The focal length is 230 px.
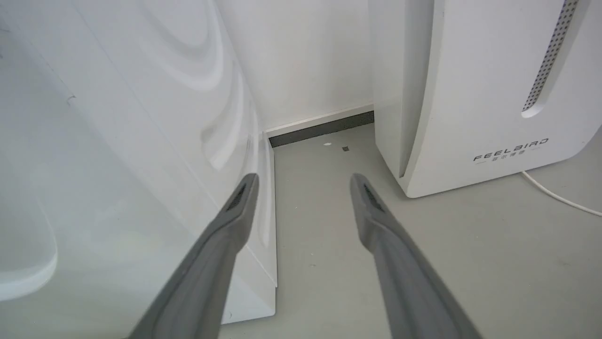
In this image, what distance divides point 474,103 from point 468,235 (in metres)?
0.25

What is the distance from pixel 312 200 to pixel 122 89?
0.47m

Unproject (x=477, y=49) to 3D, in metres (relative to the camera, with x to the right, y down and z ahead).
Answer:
(0.223, -0.149, 0.281)

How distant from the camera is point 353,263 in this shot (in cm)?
44.5

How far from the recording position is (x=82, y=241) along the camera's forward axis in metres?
0.21

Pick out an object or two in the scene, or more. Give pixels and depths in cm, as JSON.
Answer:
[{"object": "white FEELBIRD appliance", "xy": [494, 94], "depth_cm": 32.8}]

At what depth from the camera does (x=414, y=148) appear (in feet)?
1.35

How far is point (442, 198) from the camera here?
1.636ft

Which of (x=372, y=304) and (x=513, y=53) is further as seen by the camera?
(x=372, y=304)

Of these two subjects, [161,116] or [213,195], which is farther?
[213,195]

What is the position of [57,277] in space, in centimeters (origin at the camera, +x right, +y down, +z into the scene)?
(-27.2, 12.3, 24.4)

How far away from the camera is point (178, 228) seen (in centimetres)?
20.8

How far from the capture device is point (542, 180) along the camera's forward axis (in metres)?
0.46

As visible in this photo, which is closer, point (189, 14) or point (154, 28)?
point (154, 28)

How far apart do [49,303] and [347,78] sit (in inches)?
29.09

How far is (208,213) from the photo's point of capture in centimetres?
24.7

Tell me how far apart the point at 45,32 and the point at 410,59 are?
38.0 cm

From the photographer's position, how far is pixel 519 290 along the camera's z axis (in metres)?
0.35
